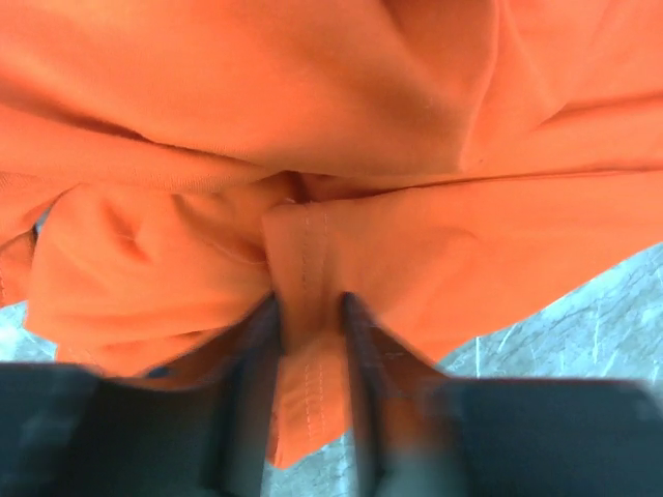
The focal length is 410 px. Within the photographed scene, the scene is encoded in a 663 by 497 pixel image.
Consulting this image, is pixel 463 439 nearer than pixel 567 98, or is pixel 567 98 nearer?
pixel 463 439

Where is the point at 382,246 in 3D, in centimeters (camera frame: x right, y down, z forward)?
(2.0, -0.2, 15.7)

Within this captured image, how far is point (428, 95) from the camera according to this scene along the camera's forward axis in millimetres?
106

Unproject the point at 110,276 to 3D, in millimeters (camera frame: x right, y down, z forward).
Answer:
(-71, 8, 130)

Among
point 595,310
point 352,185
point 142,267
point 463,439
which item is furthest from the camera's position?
point 595,310

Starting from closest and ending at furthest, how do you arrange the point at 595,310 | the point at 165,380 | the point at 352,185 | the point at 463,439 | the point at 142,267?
the point at 463,439 < the point at 165,380 < the point at 142,267 < the point at 352,185 < the point at 595,310

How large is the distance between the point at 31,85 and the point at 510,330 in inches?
8.61

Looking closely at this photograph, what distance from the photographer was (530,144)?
169 millimetres

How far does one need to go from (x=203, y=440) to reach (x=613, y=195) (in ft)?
0.681

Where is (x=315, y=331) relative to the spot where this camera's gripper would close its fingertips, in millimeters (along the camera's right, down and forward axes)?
(1, 12, 1)

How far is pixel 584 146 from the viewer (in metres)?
0.178

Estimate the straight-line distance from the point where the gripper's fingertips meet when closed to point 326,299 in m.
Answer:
0.005

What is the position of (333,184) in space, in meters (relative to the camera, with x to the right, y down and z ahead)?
(0.001, -0.024, 0.148)

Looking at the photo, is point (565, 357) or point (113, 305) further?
point (565, 357)

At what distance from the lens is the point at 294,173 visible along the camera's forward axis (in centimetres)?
14.1

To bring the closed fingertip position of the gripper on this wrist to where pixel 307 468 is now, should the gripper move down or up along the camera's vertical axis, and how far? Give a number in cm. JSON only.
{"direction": "down", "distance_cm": 9.7}

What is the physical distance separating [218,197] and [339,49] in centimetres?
6.0

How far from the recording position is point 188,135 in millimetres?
102

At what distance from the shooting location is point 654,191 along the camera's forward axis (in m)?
0.193

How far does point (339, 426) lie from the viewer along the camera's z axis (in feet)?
0.559

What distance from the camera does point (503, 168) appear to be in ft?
0.564

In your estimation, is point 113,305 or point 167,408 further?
point 113,305

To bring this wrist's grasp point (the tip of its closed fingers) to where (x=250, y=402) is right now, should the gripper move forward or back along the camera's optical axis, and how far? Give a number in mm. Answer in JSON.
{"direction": "back", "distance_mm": 63}

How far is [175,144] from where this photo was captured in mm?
103

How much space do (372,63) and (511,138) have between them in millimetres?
79

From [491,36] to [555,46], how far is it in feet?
0.199

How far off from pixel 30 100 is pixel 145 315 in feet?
0.234
